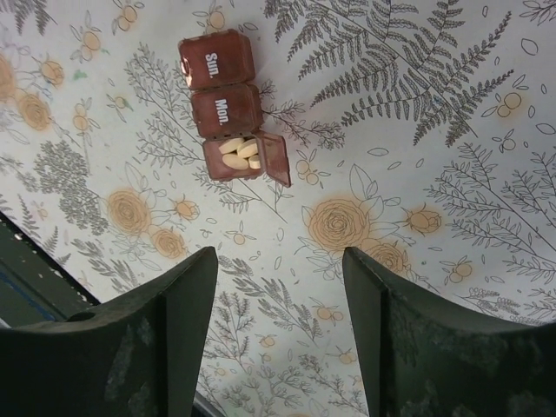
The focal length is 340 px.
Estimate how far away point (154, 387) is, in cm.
8.0
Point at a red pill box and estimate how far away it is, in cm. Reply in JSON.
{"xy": [217, 60], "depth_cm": 19.4}
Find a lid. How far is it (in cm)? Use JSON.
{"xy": [273, 152], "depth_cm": 18.4}
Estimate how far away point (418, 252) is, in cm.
23.2
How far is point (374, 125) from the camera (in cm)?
20.9
